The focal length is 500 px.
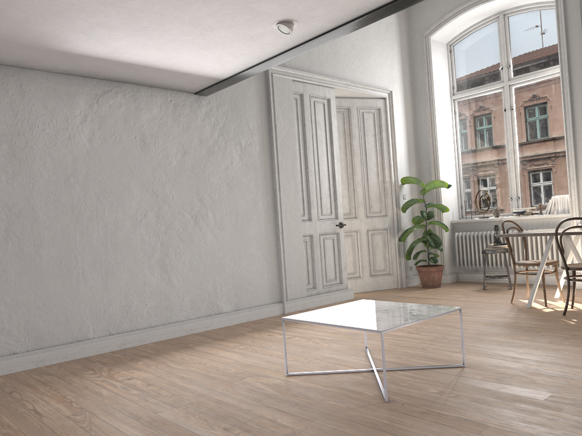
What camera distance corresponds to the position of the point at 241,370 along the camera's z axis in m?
3.59

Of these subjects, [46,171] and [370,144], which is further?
[370,144]

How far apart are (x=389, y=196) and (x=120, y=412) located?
5.33 meters

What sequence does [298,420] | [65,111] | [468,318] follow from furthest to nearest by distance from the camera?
[468,318] → [65,111] → [298,420]

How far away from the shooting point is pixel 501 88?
736 centimetres

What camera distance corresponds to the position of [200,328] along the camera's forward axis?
512 centimetres

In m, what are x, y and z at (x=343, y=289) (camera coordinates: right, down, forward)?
(0.69, 0.89, 6.64)

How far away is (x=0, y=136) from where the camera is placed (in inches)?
159

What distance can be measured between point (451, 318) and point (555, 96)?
384cm

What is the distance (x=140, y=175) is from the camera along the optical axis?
15.8 feet

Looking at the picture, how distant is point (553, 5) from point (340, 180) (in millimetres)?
3729

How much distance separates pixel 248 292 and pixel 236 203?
3.27ft

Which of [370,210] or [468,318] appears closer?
[468,318]

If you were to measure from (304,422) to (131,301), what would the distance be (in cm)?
263

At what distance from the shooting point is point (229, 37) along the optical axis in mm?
3808

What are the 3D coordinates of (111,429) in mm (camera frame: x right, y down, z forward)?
(-943, 1091, 2651)

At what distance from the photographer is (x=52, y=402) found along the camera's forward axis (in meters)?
3.17

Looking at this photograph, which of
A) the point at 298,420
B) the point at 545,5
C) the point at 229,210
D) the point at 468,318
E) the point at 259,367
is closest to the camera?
the point at 298,420

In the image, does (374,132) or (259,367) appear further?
(374,132)

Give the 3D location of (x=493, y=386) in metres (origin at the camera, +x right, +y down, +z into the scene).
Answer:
(1.17, 0.95, 2.92)

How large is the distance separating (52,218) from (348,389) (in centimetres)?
286

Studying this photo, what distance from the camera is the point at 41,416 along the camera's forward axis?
115 inches

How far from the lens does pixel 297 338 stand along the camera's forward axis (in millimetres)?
4541
